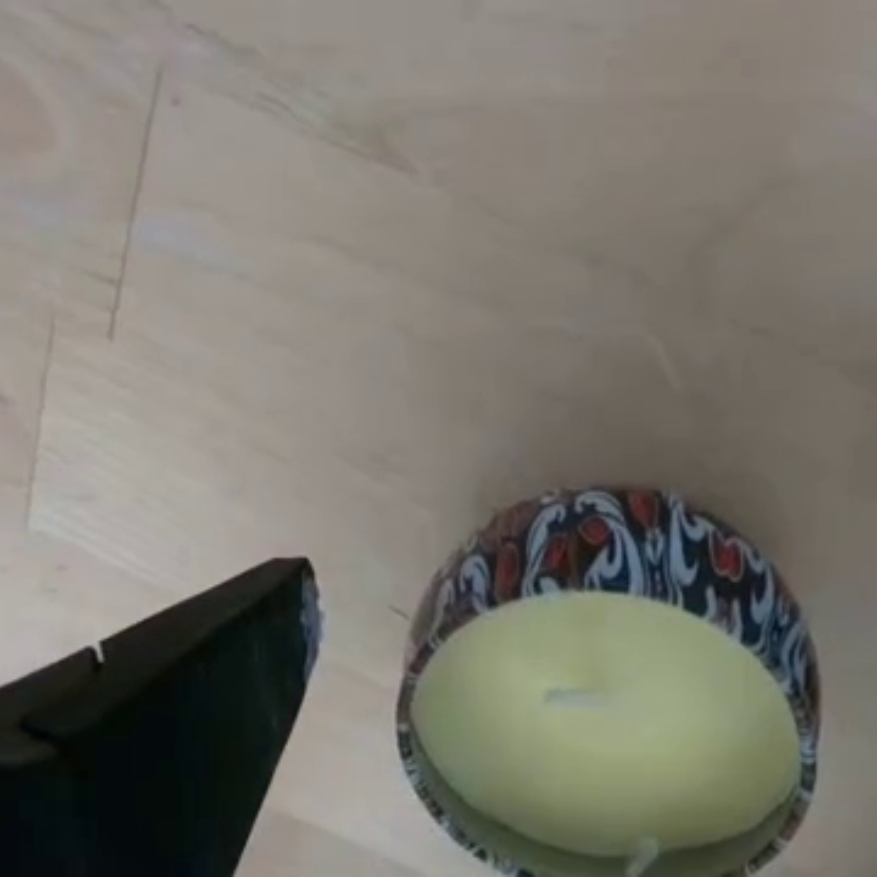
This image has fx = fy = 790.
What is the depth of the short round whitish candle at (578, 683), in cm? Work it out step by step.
Actual span ≈ 5.8 cm
Edge pixels: (405, 683), (814, 683)
Span in the image = 814 − 405 = 409 px
Depth = focal length × actual span / span in the image = 790 × 5.8 / 409 = 11.2 cm
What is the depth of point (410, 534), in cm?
14.6
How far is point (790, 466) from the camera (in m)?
0.128
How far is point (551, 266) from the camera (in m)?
0.122
